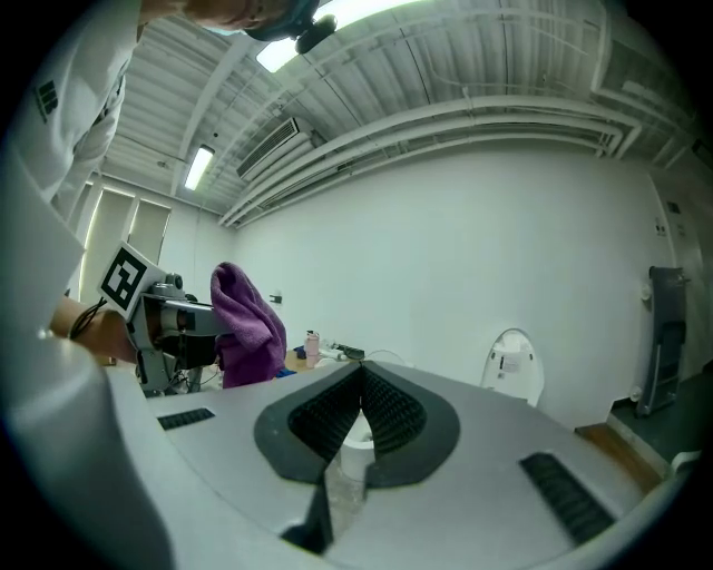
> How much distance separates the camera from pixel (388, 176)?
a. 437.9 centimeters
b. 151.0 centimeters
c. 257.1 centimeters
b. 151.0 centimeters
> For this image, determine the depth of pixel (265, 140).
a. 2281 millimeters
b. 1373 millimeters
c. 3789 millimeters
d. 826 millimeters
b. 1373 millimeters
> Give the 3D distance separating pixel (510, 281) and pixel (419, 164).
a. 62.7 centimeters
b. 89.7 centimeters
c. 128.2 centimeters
c. 128.2 centimeters
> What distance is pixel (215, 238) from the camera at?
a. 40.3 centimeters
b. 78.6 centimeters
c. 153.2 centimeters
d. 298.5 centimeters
d. 298.5 centimeters
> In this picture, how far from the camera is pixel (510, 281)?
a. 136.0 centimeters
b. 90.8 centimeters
b. 90.8 centimeters
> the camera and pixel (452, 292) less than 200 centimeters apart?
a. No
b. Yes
b. Yes
